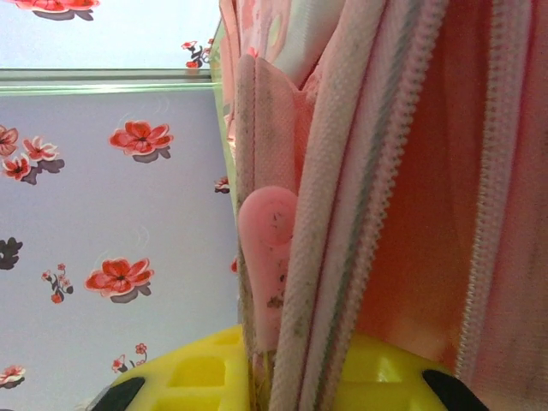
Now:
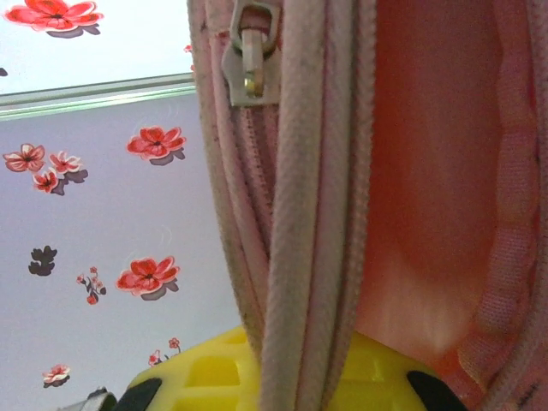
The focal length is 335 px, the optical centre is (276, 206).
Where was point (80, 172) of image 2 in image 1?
[56, 161]
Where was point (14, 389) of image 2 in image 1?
out of view
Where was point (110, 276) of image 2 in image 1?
[78, 275]
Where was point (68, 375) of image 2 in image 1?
[22, 377]
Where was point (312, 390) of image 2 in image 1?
on the gripper
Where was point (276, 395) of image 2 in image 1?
on the gripper
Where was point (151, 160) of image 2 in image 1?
[134, 156]
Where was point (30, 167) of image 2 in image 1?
[0, 151]
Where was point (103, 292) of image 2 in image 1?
[69, 291]
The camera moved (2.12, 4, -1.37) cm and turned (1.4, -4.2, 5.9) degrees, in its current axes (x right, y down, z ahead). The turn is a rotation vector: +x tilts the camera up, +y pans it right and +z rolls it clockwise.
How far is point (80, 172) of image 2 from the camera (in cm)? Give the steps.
Match in image 1: (56, 161)
Lens distortion: small
Corrected for the turn = (56, 161) rotated by (-1.4, 4.2, -5.9) degrees = (87, 192)
Disparity in y = 192 − 172 = 20 px
Pixels from centre = 192 − 206 = -14 px
Depth = (focal length × move down − pixels from centre × move ahead) / disparity = (335 × 4 − (-14) × (-1.37)) / 20 = (1340 − 19.18) / 20 = 1320.82 / 20 = 66.0 cm
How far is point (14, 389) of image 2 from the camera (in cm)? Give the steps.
Match in image 1: out of view, so can't triangulate
Depth by eye ≈ 57.7 cm
